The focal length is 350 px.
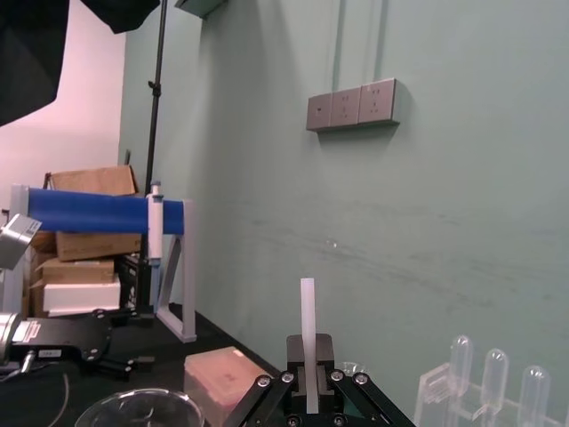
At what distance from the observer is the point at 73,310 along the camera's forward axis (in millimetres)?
1591

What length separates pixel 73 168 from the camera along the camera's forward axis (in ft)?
7.488

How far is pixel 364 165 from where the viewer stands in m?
0.819

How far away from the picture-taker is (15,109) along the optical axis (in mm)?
1064

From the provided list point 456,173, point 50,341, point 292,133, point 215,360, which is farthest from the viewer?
point 292,133

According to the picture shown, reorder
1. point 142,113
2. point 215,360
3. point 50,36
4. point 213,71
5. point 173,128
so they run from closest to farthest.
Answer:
point 215,360 < point 50,36 < point 213,71 < point 173,128 < point 142,113

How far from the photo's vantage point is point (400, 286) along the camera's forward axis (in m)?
0.737

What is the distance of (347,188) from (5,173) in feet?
7.253

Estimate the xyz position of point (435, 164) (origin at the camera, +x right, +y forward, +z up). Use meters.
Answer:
(0.289, 0.686, 0.108)

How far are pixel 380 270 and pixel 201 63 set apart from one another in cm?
121.4

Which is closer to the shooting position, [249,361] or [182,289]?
[249,361]

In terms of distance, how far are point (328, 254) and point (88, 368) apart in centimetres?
61.1

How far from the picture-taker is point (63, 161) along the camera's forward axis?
88.28 inches

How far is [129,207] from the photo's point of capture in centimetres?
64.1

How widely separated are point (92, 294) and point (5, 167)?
3.657ft

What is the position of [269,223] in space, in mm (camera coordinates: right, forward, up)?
(-57, 1093, -14)

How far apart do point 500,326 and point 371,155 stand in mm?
429

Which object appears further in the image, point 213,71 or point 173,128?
point 173,128

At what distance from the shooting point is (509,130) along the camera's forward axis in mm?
586

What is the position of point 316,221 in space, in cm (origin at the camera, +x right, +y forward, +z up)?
(7.5, 93.8, -0.7)

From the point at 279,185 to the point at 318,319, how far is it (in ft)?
1.336

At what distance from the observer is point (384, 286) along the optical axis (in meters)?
0.767
